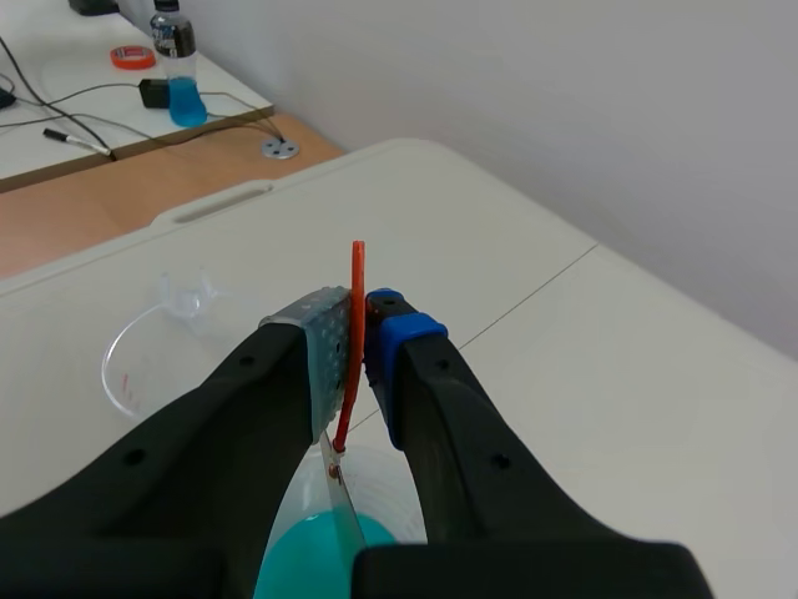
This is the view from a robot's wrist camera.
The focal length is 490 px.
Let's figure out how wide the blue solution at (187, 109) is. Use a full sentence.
The physical width of the blue solution at (187, 109) comes out to 5.7 centimeters.
